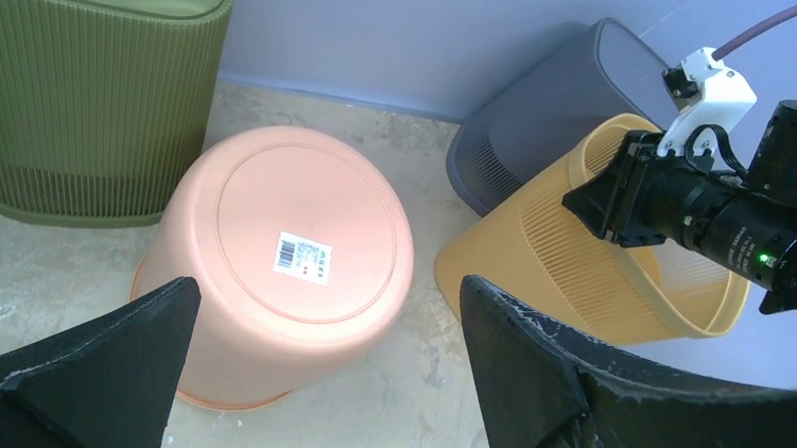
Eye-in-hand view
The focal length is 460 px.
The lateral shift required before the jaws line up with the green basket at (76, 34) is 17.6 cm to the left.
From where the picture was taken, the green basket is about 30.0 cm away.
